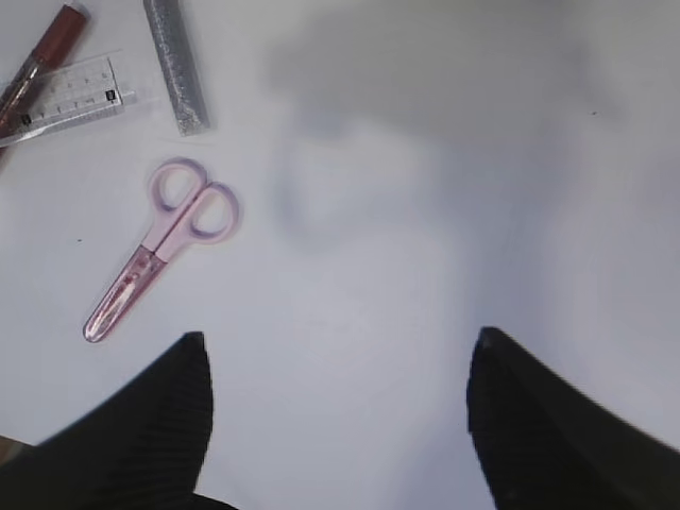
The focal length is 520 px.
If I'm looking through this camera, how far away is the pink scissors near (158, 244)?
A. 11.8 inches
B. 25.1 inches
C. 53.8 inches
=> A. 11.8 inches
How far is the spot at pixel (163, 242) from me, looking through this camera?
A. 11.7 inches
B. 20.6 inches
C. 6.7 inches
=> A. 11.7 inches
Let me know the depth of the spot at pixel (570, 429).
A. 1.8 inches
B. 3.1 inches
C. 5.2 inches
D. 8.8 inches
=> B. 3.1 inches
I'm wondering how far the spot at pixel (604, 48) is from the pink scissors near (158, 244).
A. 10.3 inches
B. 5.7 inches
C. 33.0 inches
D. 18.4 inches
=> A. 10.3 inches
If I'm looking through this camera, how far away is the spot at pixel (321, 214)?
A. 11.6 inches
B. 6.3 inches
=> A. 11.6 inches
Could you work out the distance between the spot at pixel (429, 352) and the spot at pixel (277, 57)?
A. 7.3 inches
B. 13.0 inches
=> A. 7.3 inches
